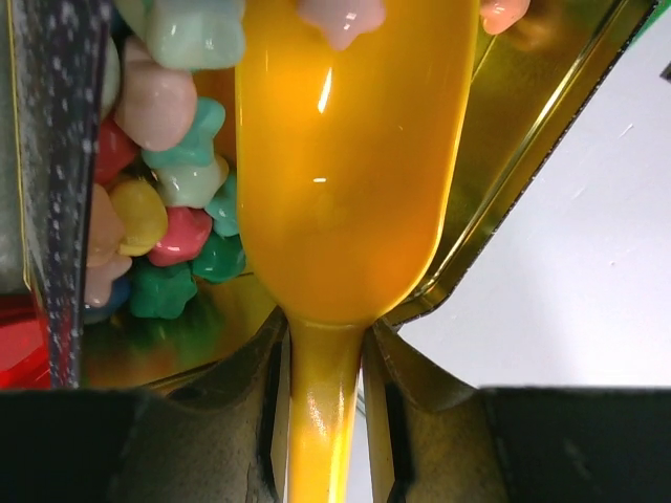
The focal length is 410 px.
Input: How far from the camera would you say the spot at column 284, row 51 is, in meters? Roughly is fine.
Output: 0.11 m.
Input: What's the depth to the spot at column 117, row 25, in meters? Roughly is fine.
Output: 0.10 m.
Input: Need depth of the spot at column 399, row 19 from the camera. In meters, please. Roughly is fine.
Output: 0.11 m.
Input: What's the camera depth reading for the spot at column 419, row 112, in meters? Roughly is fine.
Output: 0.11 m.
